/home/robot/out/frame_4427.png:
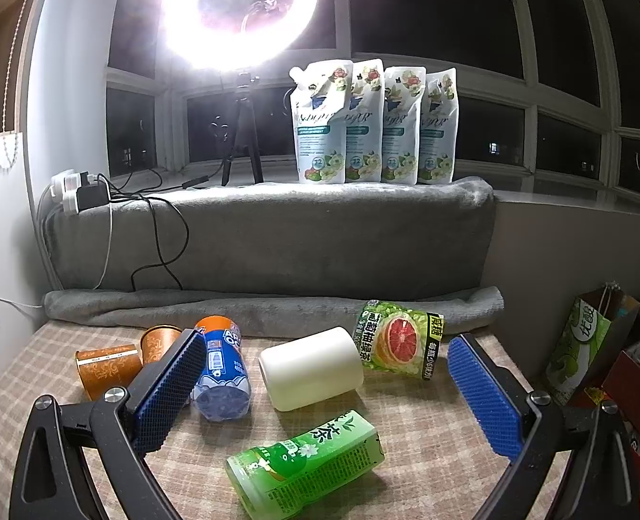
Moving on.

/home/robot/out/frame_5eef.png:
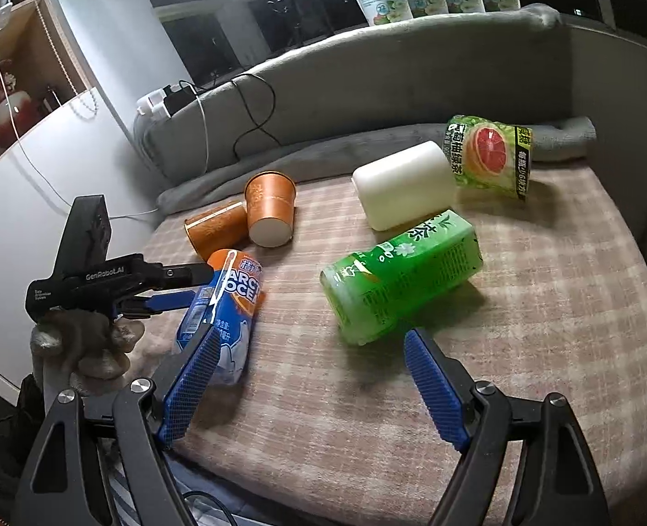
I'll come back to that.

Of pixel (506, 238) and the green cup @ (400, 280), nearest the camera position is the green cup @ (400, 280).
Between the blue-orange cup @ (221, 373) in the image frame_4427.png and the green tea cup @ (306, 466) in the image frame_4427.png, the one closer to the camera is the green tea cup.
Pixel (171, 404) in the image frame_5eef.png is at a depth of 65 mm.
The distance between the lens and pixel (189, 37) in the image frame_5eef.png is 655 mm.
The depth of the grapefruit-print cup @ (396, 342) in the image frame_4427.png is 273 mm.
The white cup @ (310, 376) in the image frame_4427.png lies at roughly 248 mm from the camera.
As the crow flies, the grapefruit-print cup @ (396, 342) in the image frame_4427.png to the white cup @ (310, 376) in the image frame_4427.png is 89 mm.
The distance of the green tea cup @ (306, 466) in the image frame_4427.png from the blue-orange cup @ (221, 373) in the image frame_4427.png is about 123 mm.
